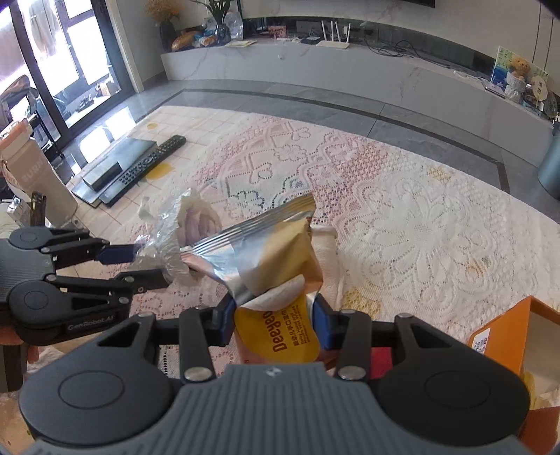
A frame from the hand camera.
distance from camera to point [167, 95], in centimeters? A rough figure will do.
187 centimetres.
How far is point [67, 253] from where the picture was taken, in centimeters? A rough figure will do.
16 centimetres.
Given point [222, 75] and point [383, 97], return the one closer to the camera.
Point [383, 97].
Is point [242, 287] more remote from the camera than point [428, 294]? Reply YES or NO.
NO.
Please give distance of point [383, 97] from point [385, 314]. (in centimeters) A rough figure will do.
152 centimetres.
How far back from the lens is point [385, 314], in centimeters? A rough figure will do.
28 centimetres.
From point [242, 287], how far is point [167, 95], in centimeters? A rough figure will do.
233 centimetres.
